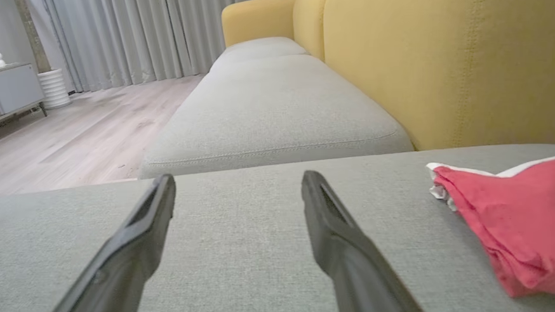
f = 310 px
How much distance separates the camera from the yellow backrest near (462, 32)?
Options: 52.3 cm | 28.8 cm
52.3 cm
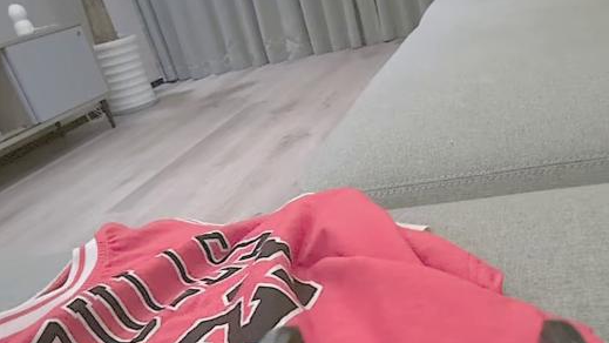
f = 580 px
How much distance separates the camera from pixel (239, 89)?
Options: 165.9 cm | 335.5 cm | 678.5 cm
335.5 cm
